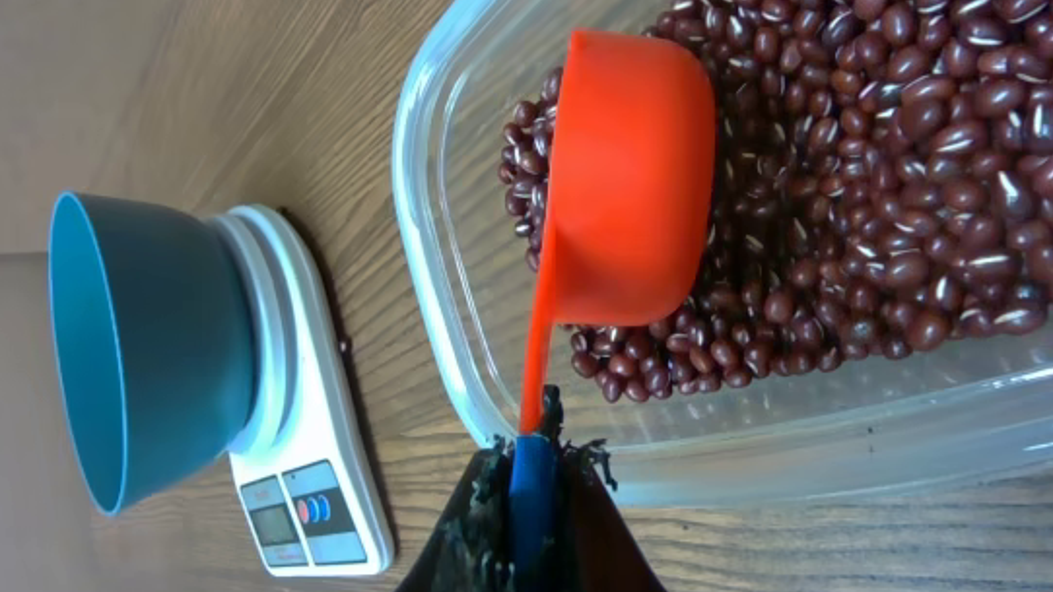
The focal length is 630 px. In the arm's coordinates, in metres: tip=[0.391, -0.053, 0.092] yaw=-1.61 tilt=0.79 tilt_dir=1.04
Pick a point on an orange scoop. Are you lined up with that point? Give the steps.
Orange scoop: at (630, 175)
Where the gripper would land if lowered vertically: (750, 386)
Offset right in the picture ≈ -0.005 m
Offset up in the picture ≈ 0.047 m
Picture right, in the arm's axes = (cos(yaw), sin(yaw)) = (cos(-1.61), sin(-1.61)) = (-0.039, -0.999)
Picture up, in the arm's axes = (-sin(yaw), cos(yaw)) = (0.999, -0.039)
Move = offset right * picture right + offset up * picture up = -0.005 * (-0.039, -0.999) + 0.047 * (0.999, -0.039) = (0.047, 0.003) m
Goal = tip + move = (0.391, -0.053) + (0.047, 0.003) = (0.438, -0.050) m
Length of the move = sqrt(0.047^2 + 0.003^2) = 0.047 m
Lined up (within 0.02 m)? 0.047 >= 0.02, so no
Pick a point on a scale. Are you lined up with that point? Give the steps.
Scale: at (311, 505)
Where the gripper would land if lowered vertically: (750, 386)
Offset right in the picture ≈ -0.257 m
Offset up in the picture ≈ -0.125 m
Picture right, in the arm's axes = (cos(yaw), sin(yaw)) = (cos(-1.61), sin(-1.61)) = (-0.039, -0.999)
Picture up, in the arm's axes = (-sin(yaw), cos(yaw)) = (0.999, -0.039)
Move = offset right * picture right + offset up * picture up = -0.257 * (-0.039, -0.999) + (-0.125) * (0.999, -0.039) = (-0.115, 0.262) m
Goal = tip + move = (0.391, -0.053) + (-0.115, 0.262) = (0.276, 0.209) m
Length of the move = sqrt((-0.115)^2 + 0.262^2) = 0.286 m
Lined up (within 0.02 m)? 0.286 >= 0.02, so no
